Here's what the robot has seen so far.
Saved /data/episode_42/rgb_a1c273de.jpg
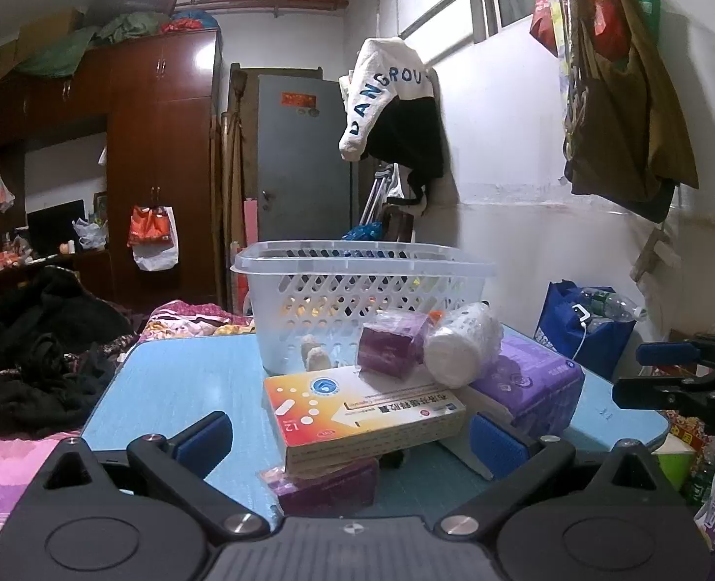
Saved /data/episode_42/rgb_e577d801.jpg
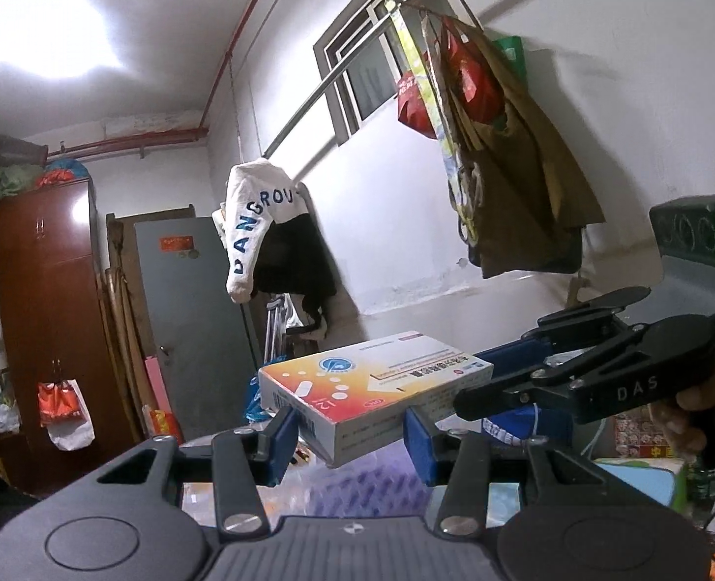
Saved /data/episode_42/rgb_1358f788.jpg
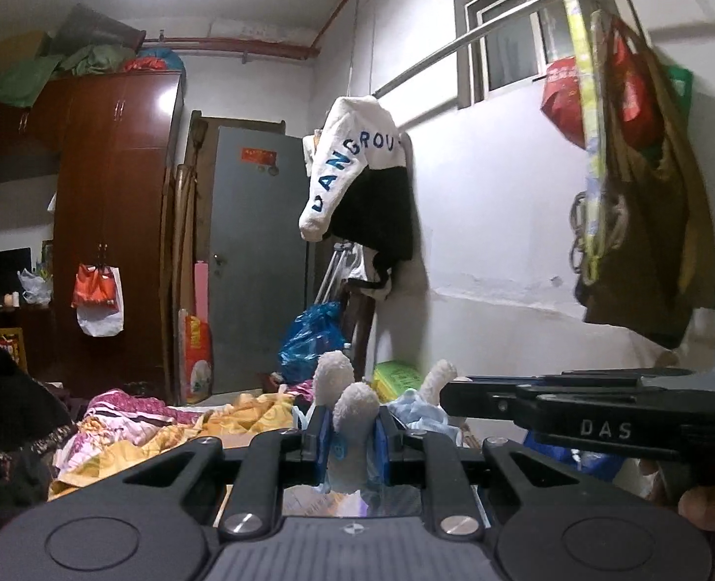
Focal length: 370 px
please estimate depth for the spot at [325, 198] Maybe 48.2 inches.
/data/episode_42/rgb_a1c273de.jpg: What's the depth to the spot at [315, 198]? Somewhere near 113.2 inches.
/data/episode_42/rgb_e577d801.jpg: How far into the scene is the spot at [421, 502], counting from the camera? Roughly 12.1 inches.
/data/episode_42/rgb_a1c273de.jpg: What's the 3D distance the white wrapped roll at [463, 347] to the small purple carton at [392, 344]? Roughly 1.9 inches in a straight line.
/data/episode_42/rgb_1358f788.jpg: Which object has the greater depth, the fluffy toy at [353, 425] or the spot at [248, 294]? The more distant is the spot at [248, 294].
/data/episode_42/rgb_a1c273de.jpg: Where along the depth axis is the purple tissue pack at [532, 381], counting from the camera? Looks like 9.4 inches.
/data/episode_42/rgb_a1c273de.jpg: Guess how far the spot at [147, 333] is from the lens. It's roughly 44.4 inches from the lens.
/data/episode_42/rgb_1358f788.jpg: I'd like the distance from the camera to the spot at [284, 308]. Approximately 108.5 inches.
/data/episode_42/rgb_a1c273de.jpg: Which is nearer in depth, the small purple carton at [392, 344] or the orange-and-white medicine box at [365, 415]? The orange-and-white medicine box, it seems.
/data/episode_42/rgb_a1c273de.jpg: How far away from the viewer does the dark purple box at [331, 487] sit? Maybe 7.5 inches.
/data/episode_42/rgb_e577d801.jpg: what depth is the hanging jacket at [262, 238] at About 52.9 inches.
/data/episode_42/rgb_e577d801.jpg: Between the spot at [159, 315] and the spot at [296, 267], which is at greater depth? The spot at [159, 315], I'd say.
